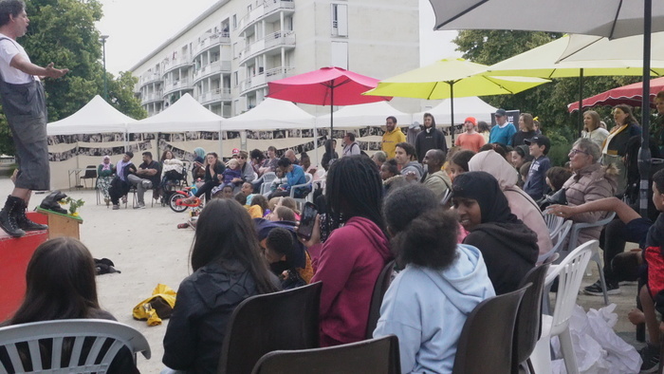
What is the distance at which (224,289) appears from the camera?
8.04 ft

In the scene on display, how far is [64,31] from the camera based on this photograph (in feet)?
109

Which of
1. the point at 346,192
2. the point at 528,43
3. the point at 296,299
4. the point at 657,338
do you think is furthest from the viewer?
the point at 528,43

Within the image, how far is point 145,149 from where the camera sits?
23281mm

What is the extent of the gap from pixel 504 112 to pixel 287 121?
9.45 meters

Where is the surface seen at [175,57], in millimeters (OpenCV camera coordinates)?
(-18281, -15078, 71438)

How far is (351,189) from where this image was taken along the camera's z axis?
2973 mm

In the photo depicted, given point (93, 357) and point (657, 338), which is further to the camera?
point (657, 338)

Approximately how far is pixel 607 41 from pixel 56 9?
33.4 meters

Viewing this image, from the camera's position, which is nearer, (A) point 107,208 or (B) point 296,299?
(B) point 296,299

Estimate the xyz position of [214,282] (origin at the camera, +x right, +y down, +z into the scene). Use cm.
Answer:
(-47, 38, 245)

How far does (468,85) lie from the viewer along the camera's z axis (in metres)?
10.5

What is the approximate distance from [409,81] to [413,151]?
1.13 m

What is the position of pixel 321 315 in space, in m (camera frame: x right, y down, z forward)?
(-0.05, 0.57, 2.71)

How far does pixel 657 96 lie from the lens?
6.32 meters

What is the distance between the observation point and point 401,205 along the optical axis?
2.32 meters

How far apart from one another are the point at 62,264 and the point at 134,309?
3.52m

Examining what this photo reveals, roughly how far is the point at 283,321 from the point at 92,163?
22158mm

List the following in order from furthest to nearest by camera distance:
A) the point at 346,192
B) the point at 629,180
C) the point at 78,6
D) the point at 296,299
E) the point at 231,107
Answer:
1. the point at 231,107
2. the point at 78,6
3. the point at 629,180
4. the point at 346,192
5. the point at 296,299

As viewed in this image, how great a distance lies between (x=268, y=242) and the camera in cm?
399

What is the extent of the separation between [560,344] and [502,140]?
8.47 meters

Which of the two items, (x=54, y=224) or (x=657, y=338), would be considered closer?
(x=657, y=338)

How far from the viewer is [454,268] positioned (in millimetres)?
2139
